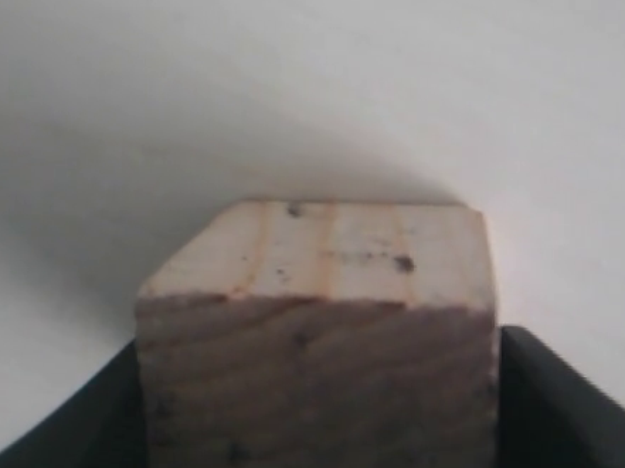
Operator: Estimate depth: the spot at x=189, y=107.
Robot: 5.7 inches
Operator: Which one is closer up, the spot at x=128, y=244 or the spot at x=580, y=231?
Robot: the spot at x=580, y=231
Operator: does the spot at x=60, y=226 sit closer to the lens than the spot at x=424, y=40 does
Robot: nope
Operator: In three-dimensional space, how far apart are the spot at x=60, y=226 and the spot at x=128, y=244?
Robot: 0.7 inches
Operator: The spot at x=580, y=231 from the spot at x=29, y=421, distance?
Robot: 5.4 inches
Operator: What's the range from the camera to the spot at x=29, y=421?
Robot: 7.0 inches
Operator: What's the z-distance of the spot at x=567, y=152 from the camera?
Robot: 5.2 inches
